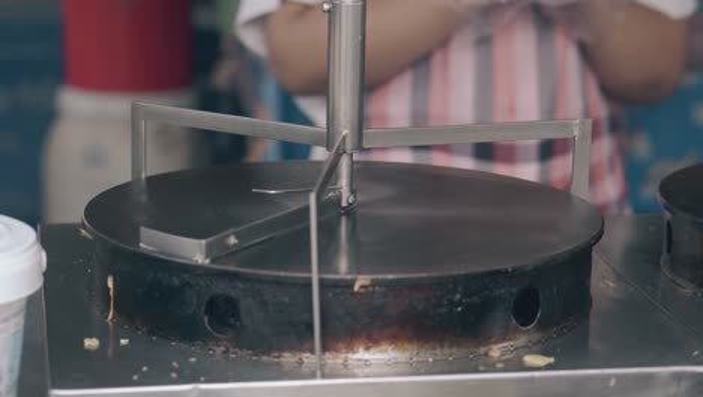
The longest measurement of the metal bracket seen at <496, 136> is around 0.20 meters.
Looking through the camera, the round hole in griddle base seen at <526, 307> is about 1.42 meters away.
The true length of the metal rim of griddle seen at <364, 229>, not its pixel size, is 0.42 meters.
